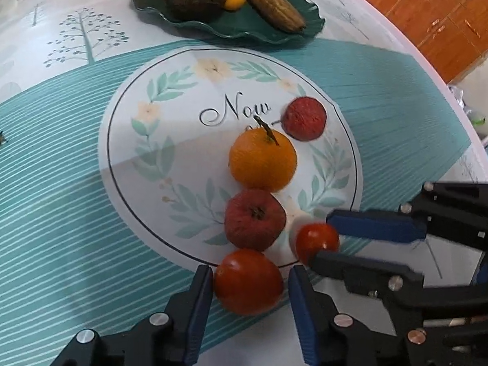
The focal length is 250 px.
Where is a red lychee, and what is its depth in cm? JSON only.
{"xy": [304, 119], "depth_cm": 16.3}
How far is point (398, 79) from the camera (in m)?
0.30
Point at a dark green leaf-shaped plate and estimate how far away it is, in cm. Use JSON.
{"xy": [224, 25], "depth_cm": 20.6}
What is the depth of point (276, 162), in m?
0.13
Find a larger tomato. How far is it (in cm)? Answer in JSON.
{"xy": [247, 282], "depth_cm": 11.2}
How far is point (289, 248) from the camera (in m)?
0.15
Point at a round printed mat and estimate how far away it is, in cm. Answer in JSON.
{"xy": [151, 162], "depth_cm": 14.6}
